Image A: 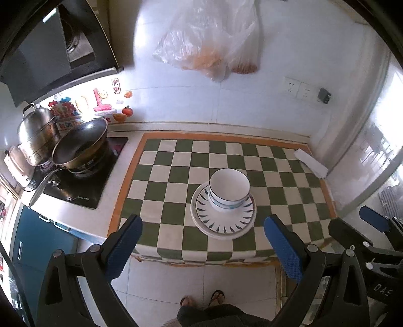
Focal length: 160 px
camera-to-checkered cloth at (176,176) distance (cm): 57.7
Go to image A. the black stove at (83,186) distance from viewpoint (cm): 51.4
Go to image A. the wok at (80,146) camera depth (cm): 57.1
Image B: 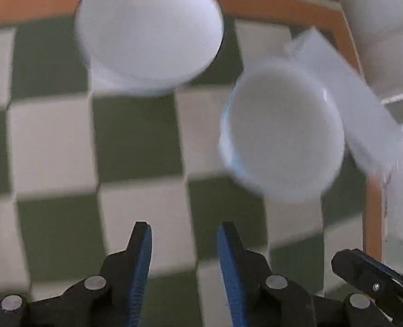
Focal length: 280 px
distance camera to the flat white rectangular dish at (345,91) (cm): 29.0
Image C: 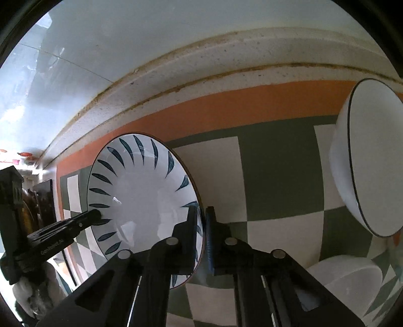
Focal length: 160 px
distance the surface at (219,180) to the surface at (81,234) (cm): 30.8
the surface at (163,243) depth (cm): 7.2
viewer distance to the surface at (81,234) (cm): 23.5
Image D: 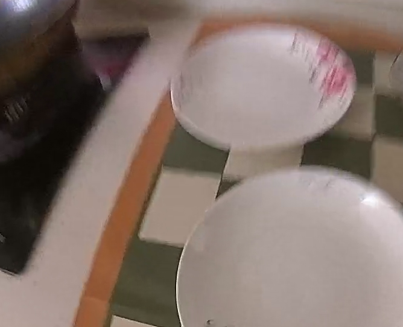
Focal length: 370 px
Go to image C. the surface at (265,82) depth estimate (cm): 12.4
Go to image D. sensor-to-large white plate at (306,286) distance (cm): 31.0
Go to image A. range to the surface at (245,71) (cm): 46.2
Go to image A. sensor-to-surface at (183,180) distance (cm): 56.8
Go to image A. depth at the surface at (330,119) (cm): 57.3
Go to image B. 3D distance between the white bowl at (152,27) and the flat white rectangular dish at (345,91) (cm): 22.6
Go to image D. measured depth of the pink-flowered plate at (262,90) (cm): 46.7
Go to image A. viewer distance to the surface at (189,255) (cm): 41.0
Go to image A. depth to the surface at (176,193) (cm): 53.1
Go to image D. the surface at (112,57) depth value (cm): 56.7
